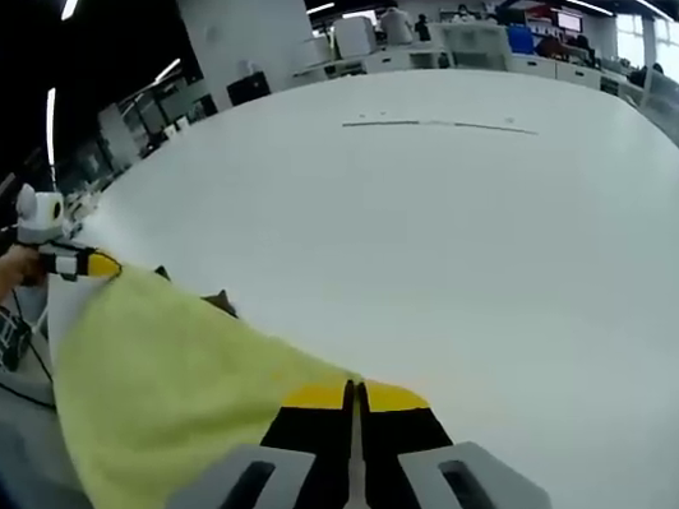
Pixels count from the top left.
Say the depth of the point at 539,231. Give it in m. Roughly 0.155 m.
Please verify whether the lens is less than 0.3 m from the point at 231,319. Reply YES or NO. YES.
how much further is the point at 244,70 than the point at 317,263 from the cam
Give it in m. 2.024 m more distance.
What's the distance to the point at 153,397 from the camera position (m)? Roughly 0.140 m from the viewpoint.
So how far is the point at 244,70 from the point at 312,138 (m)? Looks like 2.694 m.
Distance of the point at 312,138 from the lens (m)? 0.399 m or so.
